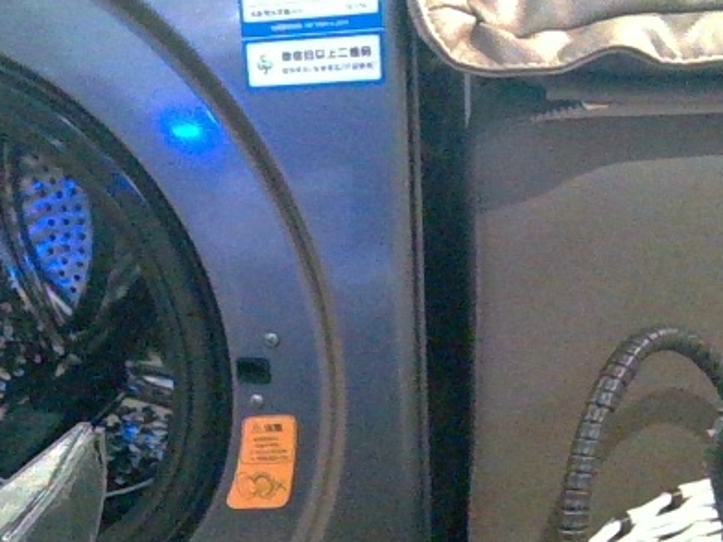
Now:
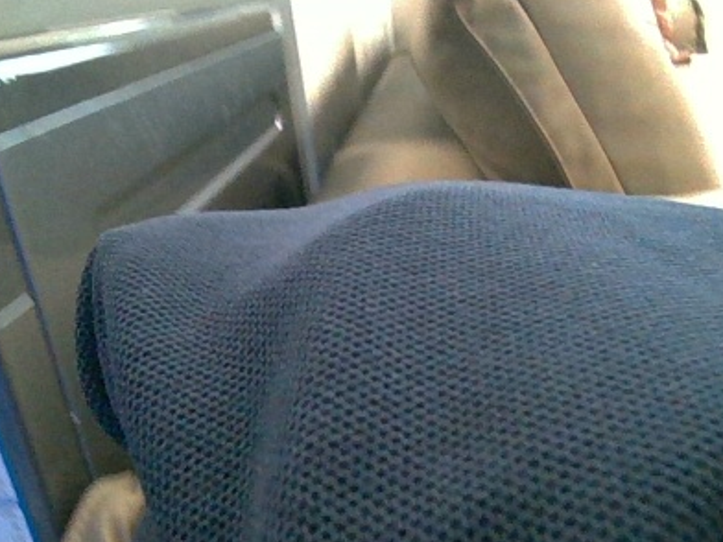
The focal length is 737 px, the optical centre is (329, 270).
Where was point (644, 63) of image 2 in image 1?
out of view
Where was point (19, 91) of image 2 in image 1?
out of view
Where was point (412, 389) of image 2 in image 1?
out of view
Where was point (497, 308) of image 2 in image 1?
out of view
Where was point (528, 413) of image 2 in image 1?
out of view
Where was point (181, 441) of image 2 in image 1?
out of view
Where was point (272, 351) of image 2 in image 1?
out of view
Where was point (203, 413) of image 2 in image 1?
out of view
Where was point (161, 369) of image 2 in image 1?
out of view
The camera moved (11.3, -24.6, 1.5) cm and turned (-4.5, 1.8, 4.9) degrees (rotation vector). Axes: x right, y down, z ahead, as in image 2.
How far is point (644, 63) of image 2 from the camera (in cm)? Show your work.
Same point in image 1: out of view, so can't triangulate
Depth ≈ 53.5 cm
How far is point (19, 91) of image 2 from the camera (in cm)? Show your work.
Same point in image 1: out of view, so can't triangulate
Depth ≈ 27.0 cm
